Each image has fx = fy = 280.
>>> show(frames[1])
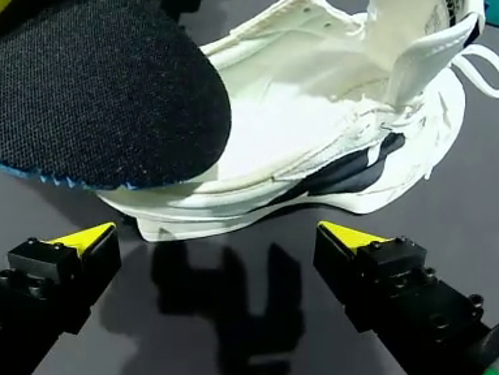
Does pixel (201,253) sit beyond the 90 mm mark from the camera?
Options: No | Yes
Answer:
Yes
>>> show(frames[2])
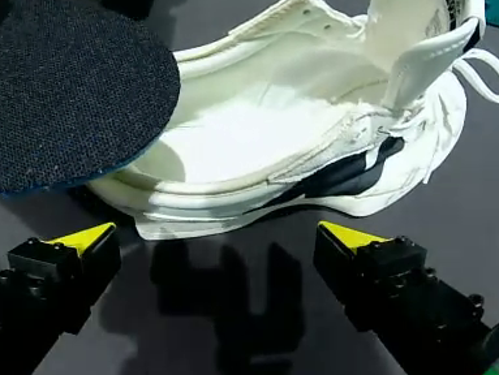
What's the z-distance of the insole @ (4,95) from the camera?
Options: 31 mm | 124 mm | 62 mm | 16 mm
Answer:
62 mm
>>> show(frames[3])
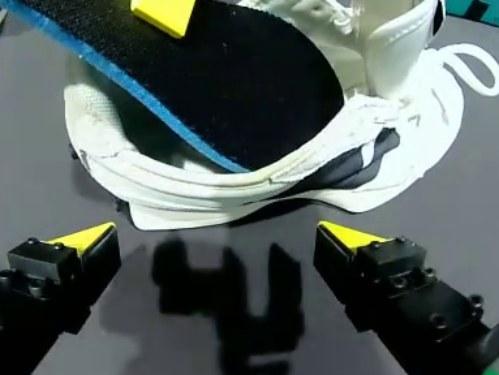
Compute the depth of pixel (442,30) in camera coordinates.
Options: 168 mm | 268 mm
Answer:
268 mm
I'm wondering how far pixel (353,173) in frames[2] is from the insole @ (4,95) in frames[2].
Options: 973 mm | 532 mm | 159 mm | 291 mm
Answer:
159 mm
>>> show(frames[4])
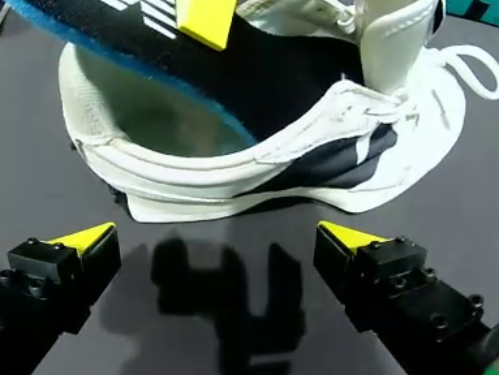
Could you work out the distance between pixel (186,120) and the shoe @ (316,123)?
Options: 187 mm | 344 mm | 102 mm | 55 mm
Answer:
55 mm
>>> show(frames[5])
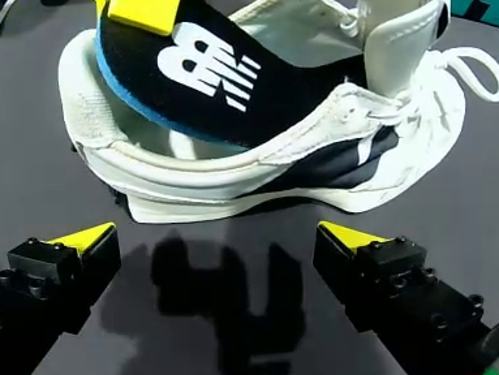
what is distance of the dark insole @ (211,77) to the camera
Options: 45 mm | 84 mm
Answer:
84 mm
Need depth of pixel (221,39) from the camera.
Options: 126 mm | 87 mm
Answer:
87 mm
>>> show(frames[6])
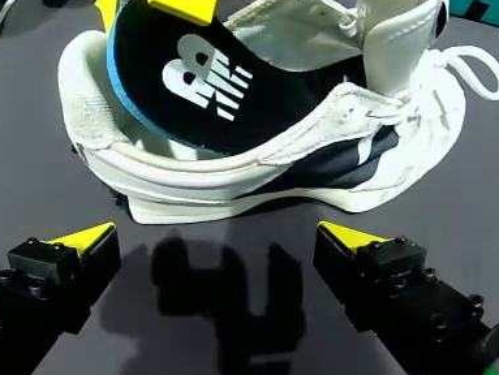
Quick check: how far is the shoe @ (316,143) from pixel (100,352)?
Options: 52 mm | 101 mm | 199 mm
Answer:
199 mm
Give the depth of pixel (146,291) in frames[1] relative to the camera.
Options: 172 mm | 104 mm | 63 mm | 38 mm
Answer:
172 mm
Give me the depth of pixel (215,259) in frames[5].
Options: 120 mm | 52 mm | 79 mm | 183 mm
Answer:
183 mm
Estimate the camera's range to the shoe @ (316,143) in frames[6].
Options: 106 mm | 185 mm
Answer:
106 mm
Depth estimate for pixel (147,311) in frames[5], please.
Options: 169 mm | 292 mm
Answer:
169 mm
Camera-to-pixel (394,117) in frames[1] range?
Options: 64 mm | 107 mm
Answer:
107 mm
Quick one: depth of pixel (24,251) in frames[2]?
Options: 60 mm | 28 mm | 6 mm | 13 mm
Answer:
60 mm
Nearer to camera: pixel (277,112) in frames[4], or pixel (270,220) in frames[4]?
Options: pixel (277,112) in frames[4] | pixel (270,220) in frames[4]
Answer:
pixel (277,112) in frames[4]
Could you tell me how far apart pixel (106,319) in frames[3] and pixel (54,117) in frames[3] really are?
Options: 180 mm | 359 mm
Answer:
180 mm
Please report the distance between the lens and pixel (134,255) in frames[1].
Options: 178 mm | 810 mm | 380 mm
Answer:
178 mm
